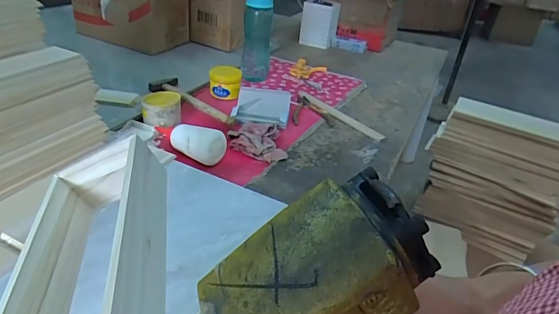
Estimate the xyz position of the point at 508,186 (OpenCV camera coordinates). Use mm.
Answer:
(531, 68, 910)

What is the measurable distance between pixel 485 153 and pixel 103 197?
81.3cm

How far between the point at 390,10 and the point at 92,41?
40.34 inches

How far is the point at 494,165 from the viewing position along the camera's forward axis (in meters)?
0.90

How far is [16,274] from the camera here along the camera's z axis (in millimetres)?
303

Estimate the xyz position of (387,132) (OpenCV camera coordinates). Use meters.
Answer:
(0.246, -0.055, 0.894)

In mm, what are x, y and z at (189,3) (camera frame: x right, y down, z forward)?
(-290, -492, 1260)

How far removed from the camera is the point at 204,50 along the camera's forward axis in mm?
1293

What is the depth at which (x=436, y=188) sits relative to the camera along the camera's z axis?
980 millimetres

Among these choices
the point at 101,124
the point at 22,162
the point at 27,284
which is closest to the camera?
the point at 27,284

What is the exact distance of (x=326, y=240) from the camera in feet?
0.55

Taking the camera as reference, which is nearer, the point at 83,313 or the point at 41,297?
the point at 41,297

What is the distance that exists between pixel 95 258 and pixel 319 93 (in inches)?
28.88

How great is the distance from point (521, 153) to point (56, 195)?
0.90 metres

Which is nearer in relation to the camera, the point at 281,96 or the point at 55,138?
the point at 55,138

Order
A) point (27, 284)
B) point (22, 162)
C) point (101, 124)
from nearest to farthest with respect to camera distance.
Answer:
1. point (27, 284)
2. point (22, 162)
3. point (101, 124)

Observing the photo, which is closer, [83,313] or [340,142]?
[83,313]

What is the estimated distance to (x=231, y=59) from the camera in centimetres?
129.2

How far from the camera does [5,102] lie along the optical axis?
52.7 centimetres

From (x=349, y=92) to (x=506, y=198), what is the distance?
46.2cm

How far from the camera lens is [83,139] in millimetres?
654

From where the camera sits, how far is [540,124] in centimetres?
87.8

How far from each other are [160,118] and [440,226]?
718mm
